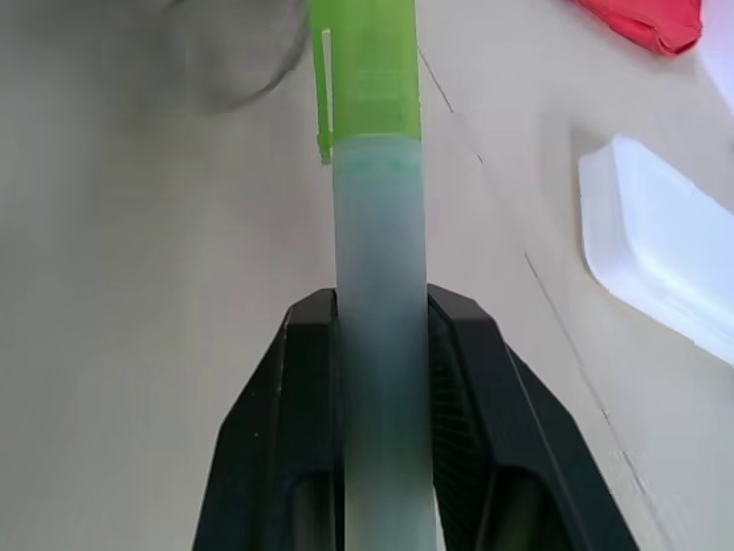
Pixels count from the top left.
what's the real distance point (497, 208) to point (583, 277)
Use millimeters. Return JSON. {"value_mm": 59}
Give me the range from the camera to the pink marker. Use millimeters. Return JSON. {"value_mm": null}
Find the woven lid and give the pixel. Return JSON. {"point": null}
